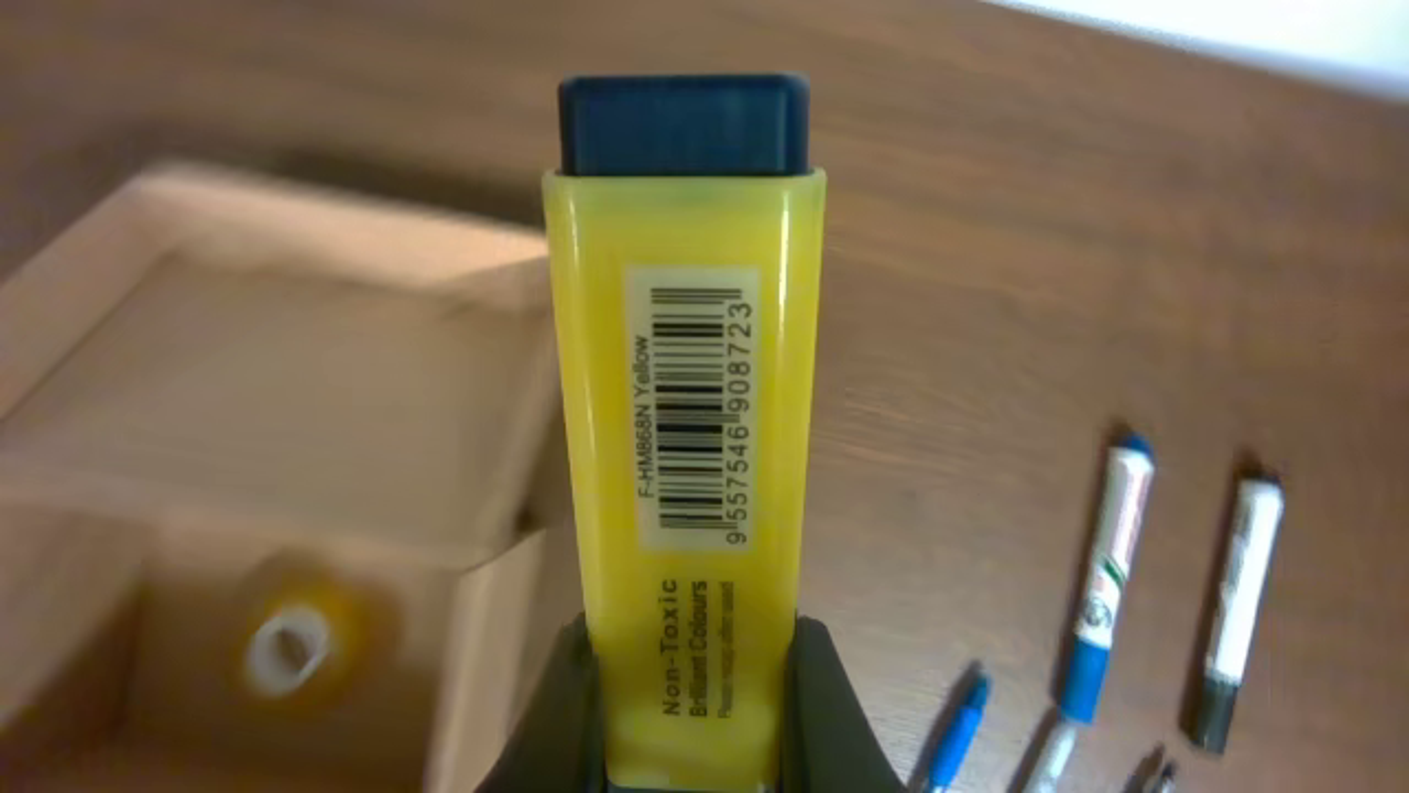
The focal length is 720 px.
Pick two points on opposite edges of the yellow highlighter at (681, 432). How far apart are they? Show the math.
Real size ≈ 2.3 cm
Edge pixels: (569, 432), (806, 432)
Size in the image = 806 - 569 = 237 px
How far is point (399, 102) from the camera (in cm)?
36.0
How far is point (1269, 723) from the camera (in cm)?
35.5
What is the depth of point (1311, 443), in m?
0.361
